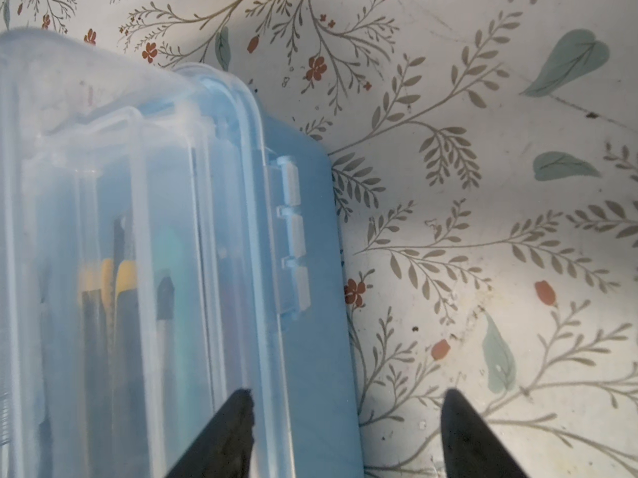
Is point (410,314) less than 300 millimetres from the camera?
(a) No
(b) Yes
(b) Yes
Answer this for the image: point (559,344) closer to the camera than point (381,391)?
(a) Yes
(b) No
(a) Yes
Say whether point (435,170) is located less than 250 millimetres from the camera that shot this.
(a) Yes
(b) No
(a) Yes
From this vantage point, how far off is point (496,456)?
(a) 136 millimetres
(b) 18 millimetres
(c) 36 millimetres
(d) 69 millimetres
(d) 69 millimetres
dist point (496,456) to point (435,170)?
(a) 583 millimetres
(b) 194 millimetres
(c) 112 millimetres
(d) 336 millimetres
(c) 112 millimetres
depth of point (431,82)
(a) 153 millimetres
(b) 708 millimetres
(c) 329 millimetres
(a) 153 millimetres
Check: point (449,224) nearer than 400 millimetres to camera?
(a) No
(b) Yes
(b) Yes
